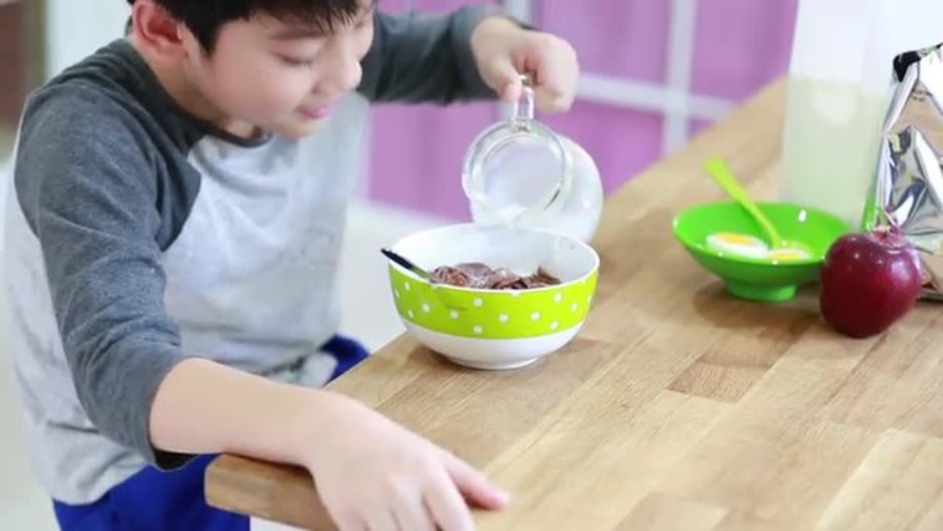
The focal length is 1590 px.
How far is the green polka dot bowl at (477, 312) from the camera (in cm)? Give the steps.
Edge pixels: (388, 279), (598, 279)
Actual size parallel to the image plane ≈ 14.2 cm
Size in pixels = 598 − 388 = 210 px
Distance = focal length × actual size / size in pixels = 1590 × 14.2 / 210 = 107.5 cm
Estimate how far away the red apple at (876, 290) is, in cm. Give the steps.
Edge pixels: (871, 230), (871, 336)
Actual size parallel to the image plane ≈ 7.7 cm
Size in pixels = 336 − 230 = 106 px
Distance = focal length × actual size / size in pixels = 1590 × 7.7 / 106 = 115.5 cm
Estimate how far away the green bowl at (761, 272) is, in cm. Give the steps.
Edge pixels: (672, 222), (849, 230)
Actual size parallel to the image plane ≈ 14.4 cm
Size in pixels = √((849 − 672)² + (230 − 222)²) = 177 px
Distance = focal length × actual size / size in pixels = 1590 × 14.4 / 177 = 129.4 cm
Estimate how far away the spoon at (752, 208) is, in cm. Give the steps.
Edge pixels: (708, 159), (804, 259)
Actual size parallel to the image plane ≈ 11.5 cm
Size in pixels = √((804 − 708)² + (259 − 159)²) = 139 px
Distance = focal length × actual size / size in pixels = 1590 × 11.5 / 139 = 131.5 cm
